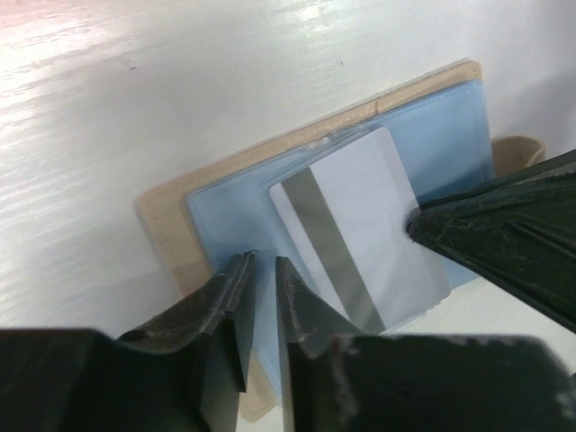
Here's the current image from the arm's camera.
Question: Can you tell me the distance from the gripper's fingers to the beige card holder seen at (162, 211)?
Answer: Approximately 0.042 meters

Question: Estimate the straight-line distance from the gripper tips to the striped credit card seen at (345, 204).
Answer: Approximately 0.041 meters

